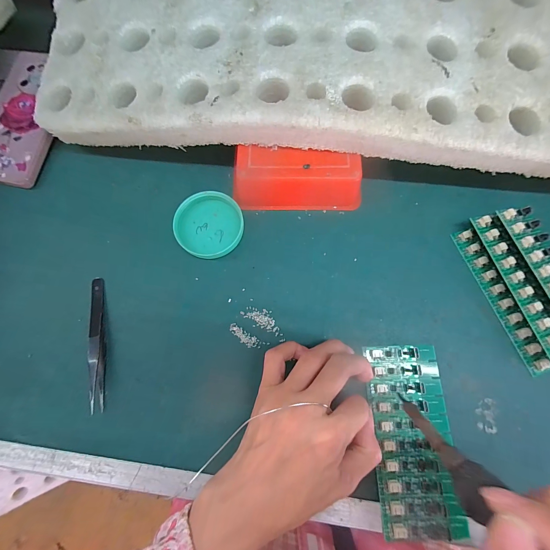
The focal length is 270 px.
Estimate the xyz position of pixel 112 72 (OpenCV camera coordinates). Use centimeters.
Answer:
(-15.1, -18.8, 25.5)

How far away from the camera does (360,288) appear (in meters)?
0.255

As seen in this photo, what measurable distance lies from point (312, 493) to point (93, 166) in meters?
0.350

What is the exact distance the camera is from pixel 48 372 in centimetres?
24.6

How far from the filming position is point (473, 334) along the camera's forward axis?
9.56 inches

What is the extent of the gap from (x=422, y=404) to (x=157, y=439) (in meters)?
0.222

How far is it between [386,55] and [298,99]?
0.285 ft

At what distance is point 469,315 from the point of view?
24.7 cm

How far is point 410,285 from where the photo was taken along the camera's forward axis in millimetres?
254

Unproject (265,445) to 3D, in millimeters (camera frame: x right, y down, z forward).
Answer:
(-7, 115, 184)

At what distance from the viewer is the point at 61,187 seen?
0.933 feet

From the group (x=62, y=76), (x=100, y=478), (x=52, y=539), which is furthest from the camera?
(x=52, y=539)

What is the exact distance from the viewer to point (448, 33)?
23.7cm

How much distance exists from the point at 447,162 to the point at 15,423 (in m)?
0.442

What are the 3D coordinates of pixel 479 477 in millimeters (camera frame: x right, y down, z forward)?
(158, 158, 213)

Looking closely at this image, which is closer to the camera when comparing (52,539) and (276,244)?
(276,244)

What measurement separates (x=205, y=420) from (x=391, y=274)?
0.687 ft

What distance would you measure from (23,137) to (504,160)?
463 millimetres

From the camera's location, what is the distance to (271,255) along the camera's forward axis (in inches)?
10.52

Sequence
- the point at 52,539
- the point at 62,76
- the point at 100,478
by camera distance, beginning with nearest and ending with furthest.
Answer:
the point at 100,478 → the point at 62,76 → the point at 52,539

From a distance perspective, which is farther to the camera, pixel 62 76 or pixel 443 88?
pixel 62 76

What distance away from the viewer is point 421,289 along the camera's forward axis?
0.832 ft

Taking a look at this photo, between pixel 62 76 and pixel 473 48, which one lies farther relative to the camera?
pixel 62 76
